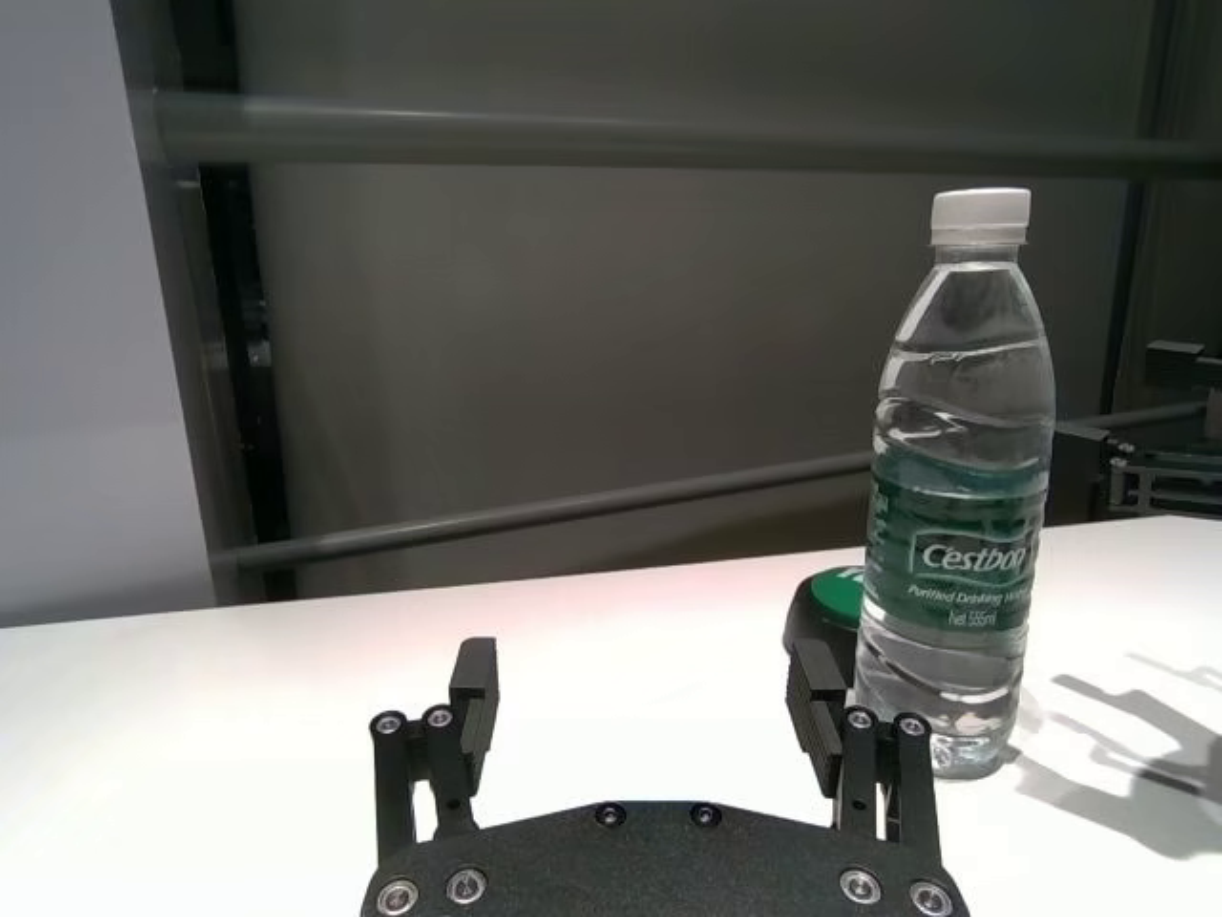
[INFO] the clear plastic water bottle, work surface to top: 0.219 m
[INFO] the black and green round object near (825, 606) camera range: 0.372 m
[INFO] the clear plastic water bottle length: 0.222 m
